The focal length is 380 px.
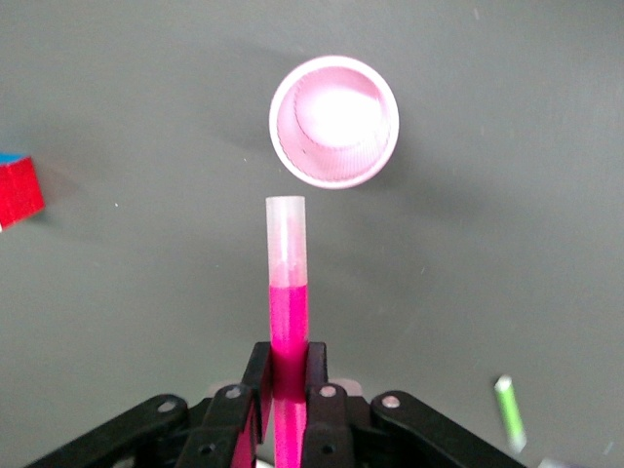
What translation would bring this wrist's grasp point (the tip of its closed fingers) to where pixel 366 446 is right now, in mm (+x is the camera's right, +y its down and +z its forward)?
(25, -2, -56)

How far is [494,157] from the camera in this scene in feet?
1.176

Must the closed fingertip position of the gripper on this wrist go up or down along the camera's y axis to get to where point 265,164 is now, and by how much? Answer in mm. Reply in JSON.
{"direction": "up", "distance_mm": 136}

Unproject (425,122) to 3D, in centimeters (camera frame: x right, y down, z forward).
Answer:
(10.2, -10.7, 34.9)

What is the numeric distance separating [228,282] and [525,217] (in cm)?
33.2

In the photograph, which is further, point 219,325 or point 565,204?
point 219,325

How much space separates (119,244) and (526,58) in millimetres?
453

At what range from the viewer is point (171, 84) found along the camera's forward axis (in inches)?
13.82

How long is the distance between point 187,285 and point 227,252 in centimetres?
7.3

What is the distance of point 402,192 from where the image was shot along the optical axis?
15.03 inches

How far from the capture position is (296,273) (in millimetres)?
144

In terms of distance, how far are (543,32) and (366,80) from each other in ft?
0.487

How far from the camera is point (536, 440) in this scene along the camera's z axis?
532 millimetres

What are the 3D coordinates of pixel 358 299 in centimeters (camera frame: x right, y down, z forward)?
(5.1, 7.3, 44.6)

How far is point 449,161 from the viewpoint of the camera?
0.363 meters

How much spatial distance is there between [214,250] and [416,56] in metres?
0.286

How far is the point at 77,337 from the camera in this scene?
1.686 ft

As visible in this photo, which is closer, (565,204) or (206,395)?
(565,204)

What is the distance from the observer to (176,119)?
14.39 inches

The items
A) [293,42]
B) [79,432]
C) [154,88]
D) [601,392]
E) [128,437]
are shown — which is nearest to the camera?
[128,437]

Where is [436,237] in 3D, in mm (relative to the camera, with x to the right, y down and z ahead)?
(129, -1, 401)

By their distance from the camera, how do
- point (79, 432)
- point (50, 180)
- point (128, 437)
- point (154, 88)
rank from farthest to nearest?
point (79, 432) → point (50, 180) → point (154, 88) → point (128, 437)

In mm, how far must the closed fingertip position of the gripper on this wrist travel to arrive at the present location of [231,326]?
335

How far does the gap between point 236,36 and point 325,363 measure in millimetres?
299

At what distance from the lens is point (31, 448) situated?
64.6 centimetres

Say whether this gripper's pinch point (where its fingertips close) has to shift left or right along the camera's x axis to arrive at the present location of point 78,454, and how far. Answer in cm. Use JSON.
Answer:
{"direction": "left", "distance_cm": 4.7}

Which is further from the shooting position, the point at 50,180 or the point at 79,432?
the point at 79,432
